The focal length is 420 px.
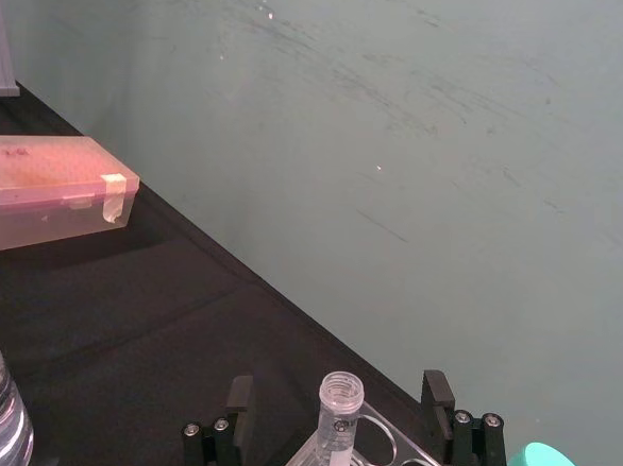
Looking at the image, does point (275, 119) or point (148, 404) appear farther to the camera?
point (275, 119)

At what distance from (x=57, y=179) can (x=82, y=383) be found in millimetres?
163

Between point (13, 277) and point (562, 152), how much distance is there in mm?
632

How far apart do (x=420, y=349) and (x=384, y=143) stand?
36.9 cm

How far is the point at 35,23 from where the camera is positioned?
108.2cm

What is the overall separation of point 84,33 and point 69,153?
2.632ft

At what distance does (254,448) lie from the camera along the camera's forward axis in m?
0.284

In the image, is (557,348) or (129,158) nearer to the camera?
(557,348)

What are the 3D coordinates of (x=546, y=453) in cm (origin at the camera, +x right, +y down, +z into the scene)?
(10.5, 9.9, 18.2)

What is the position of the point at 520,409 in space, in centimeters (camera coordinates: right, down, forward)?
(34.6, 29.2, 67.4)

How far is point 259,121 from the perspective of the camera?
798 mm

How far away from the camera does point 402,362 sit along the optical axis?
0.768 meters

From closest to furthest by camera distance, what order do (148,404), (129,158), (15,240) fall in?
(148,404)
(15,240)
(129,158)

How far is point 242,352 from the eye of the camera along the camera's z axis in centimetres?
34.6

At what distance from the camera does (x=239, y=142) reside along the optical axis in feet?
2.733

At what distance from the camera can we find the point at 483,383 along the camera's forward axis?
69.7 cm

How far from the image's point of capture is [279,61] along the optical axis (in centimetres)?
75.1

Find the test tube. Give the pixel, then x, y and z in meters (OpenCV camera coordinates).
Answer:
(341,418), at (0.012, 0.075, 0.166)
